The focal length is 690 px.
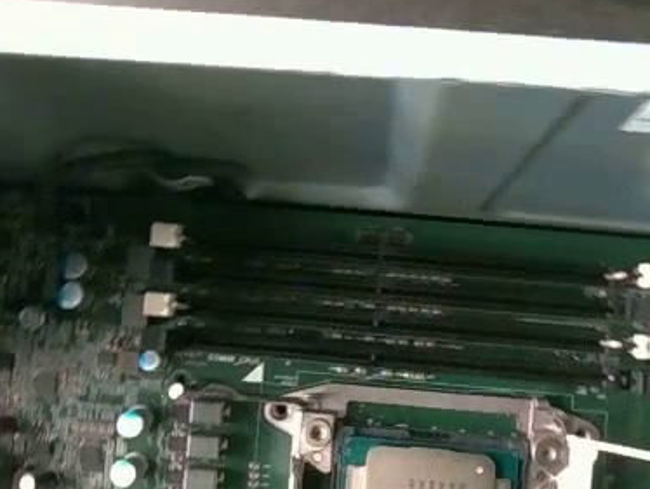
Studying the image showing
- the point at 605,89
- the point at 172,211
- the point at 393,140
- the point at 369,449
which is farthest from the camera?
the point at 172,211

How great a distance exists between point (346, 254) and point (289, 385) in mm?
44

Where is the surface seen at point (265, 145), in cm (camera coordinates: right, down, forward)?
(-1.5, -2.4, 17.2)

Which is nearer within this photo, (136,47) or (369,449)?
(136,47)

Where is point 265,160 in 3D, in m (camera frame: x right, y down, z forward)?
(-0.016, -0.022, 0.188)

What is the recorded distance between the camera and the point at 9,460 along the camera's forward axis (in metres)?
0.217

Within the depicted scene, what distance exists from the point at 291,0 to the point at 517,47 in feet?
0.075

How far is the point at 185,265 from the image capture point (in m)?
0.215

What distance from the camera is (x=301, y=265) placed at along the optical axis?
21.7cm

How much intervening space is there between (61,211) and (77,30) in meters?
0.165

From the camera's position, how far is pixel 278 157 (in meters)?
0.183

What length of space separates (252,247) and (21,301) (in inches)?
3.02

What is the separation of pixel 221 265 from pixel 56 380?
0.064m

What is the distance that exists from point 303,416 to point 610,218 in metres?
0.108

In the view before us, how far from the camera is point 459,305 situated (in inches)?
8.27

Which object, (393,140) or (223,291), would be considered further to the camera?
(223,291)

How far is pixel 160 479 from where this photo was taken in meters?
0.213

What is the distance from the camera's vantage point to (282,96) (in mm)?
130

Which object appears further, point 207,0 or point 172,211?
point 172,211

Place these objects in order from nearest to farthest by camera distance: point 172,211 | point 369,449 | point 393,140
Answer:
point 393,140 < point 369,449 < point 172,211

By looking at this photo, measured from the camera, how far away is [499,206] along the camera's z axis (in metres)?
0.194

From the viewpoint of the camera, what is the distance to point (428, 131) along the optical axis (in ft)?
0.437

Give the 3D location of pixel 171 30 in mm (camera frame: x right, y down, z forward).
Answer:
(-15, -21, 71)
